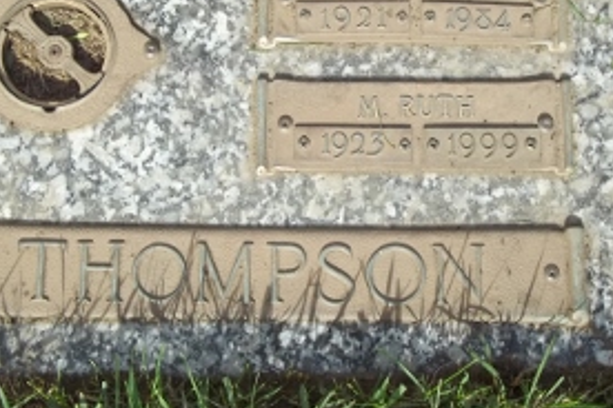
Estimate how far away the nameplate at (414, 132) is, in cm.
77.9
